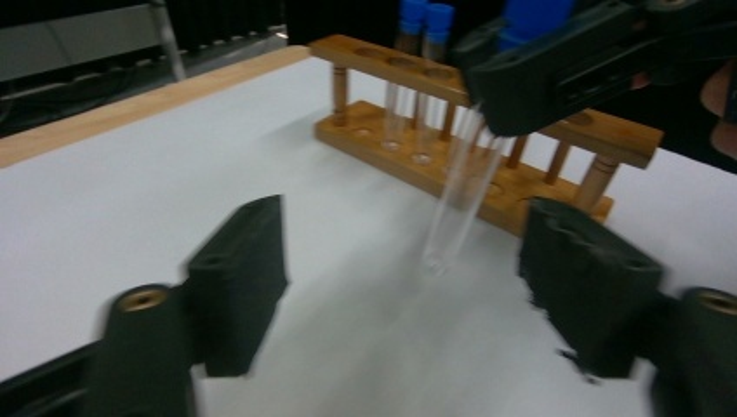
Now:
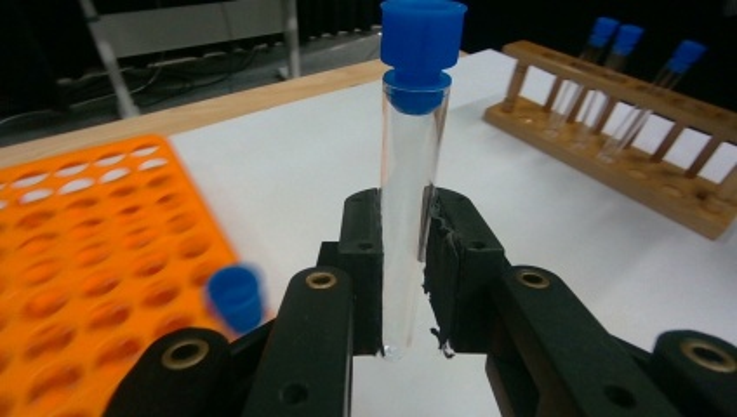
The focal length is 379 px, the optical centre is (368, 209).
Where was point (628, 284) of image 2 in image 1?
[472, 363]
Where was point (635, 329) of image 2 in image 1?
out of view
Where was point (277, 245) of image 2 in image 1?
out of view
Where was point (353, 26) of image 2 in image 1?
[247, 30]
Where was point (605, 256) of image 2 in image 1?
[445, 321]
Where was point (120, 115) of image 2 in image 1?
out of view
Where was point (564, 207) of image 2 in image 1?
[399, 251]
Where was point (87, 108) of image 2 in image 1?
out of view
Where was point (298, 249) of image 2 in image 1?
out of view
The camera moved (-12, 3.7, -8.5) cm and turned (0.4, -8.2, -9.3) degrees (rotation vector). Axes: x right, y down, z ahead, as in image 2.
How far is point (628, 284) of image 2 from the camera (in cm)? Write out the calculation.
Same point in image 1: (472, 363)
Lens distortion: small
Corrected for the turn = (472, 363) rotated by (-0.4, 8.2, 9.3) degrees = (505, 393)
Shift in x = 505 - 628 = -123 px
Pixels from centre = 505 - 368 = 137 px
Depth = (focal length * move right - pixels from centre * move ahead) / shift = (379 * (-12) - 137 * (-8.5)) / (-123) = (-4548 - (-1164.5)) / (-123) = -3383.5 / (-123) = 27.5 cm
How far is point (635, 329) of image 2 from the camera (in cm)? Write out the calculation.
Same point in image 1: out of view, so can't triangulate
Depth by eye ≈ 24.1 cm
